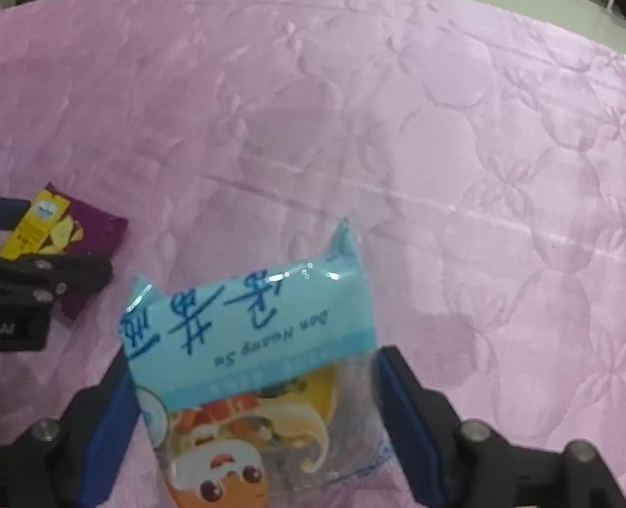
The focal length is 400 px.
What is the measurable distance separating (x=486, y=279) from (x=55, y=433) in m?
0.159

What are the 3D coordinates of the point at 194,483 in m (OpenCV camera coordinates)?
(-0.027, 0.057, 0.083)

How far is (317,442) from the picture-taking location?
0.094 m

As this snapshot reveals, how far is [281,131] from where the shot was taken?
0.198 meters

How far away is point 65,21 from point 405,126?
34.8cm

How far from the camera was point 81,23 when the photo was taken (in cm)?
28.2

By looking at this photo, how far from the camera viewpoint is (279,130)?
199 millimetres

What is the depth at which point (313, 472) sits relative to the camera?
0.093 metres

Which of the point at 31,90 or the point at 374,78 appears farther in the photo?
the point at 31,90

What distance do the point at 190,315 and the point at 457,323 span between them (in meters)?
0.108

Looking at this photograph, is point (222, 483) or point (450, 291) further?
point (450, 291)

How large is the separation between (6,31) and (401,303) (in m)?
0.509

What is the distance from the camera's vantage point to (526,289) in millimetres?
154

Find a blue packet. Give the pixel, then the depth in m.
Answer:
(258,394), 0.091 m

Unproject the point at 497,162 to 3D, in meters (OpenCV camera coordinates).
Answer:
(0.093, -0.045, 0.180)

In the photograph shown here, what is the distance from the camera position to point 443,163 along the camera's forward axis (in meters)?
0.182

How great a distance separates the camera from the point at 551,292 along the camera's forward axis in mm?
152

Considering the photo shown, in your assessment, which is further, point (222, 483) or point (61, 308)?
point (61, 308)
